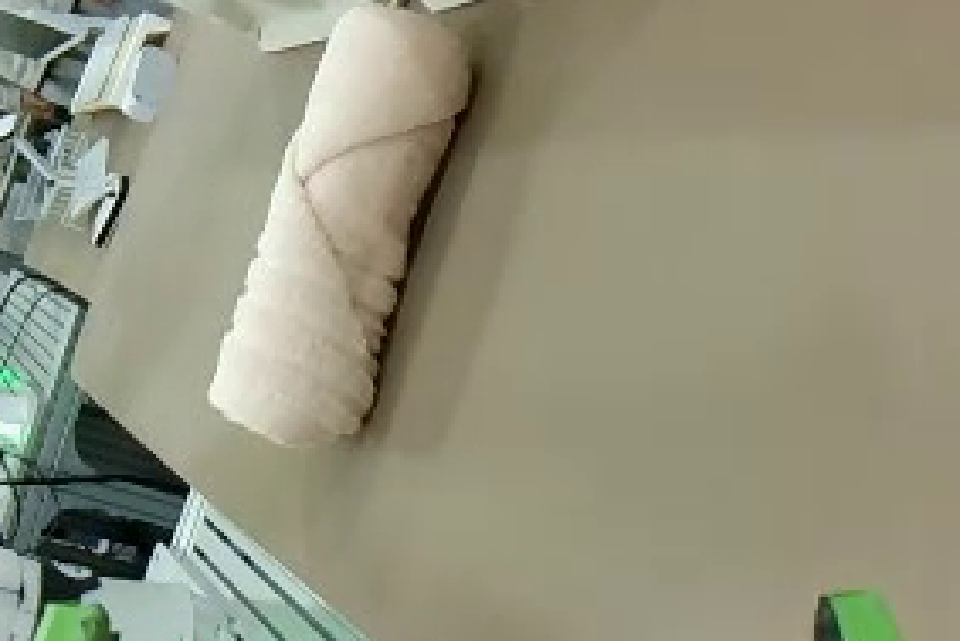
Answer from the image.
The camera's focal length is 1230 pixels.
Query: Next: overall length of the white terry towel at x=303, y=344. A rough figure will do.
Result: About 21 cm
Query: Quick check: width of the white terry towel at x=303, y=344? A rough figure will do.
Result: About 7 cm
